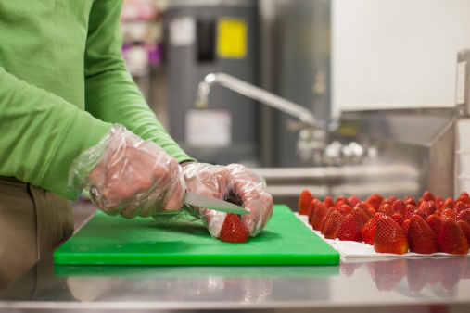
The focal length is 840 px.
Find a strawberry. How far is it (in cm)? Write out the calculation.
Pixel: (389, 236)
Opposite edges: (378, 217), (400, 254)
Apparent size = sqrt((400 - 378)^2 + (254 - 217)^2) = 43 px
Actual size: about 5.7 cm
Distance from the camera = focal length * actual size / apparent size = 840 * 5.7 / 43 = 111.3 cm
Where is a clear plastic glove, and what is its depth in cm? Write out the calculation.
Pixel: (129, 176)
Opposite edges: (74, 160), (184, 192)
Apparent size = sqrt((184 - 74)^2 + (192 - 160)^2) = 115 px
Actual size: about 14.9 cm
Distance from the camera = focal length * actual size / apparent size = 840 * 14.9 / 115 = 108.8 cm
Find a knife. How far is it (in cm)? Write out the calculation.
Pixel: (212, 204)
Opposite edges: (184, 196), (248, 212)
Apparent size = sqrt((248 - 184)^2 + (212 - 196)^2) = 66 px
Actual size: about 9.1 cm
Distance from the camera = focal length * actual size / apparent size = 840 * 9.1 / 66 = 115.8 cm
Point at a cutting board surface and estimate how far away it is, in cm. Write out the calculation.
Pixel: (193, 244)
Opposite edges: (65, 244), (337, 255)
Apparent size = sqrt((337 - 65)^2 + (255 - 244)^2) = 272 px
Actual size: about 36.7 cm
Distance from the camera = focal length * actual size / apparent size = 840 * 36.7 / 272 = 113.3 cm
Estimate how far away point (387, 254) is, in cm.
112.6
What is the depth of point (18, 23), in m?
1.190
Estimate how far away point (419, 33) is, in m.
1.616
